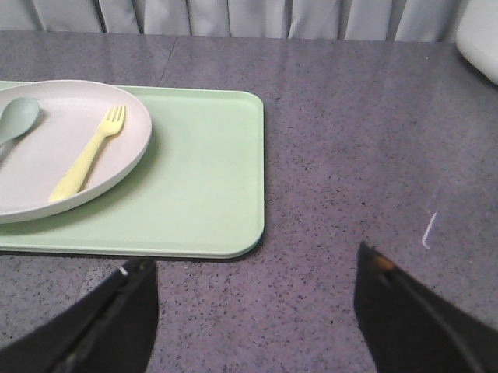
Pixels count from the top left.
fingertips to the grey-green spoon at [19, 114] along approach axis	33.4 cm
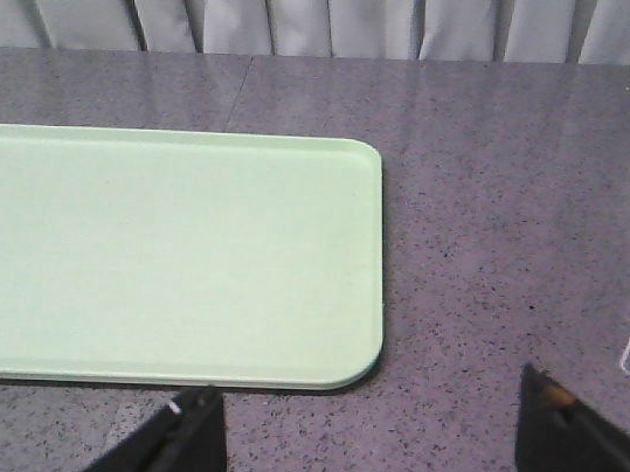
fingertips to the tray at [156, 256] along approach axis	26.4 cm
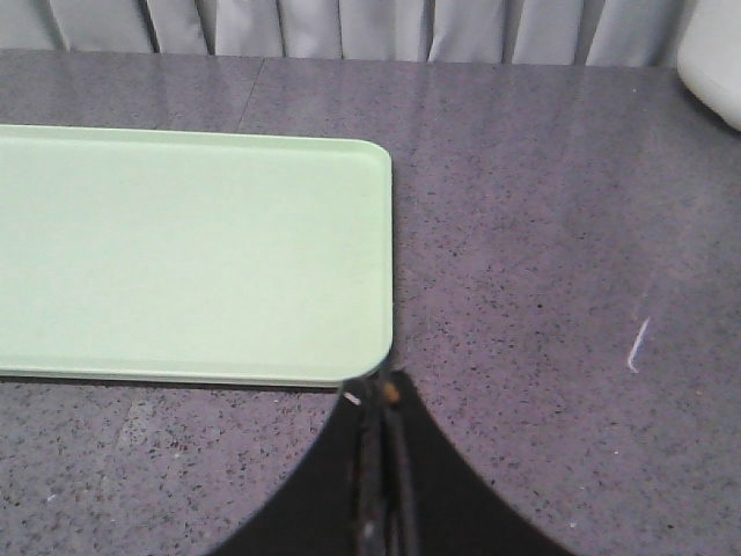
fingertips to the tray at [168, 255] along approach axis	26.4 cm
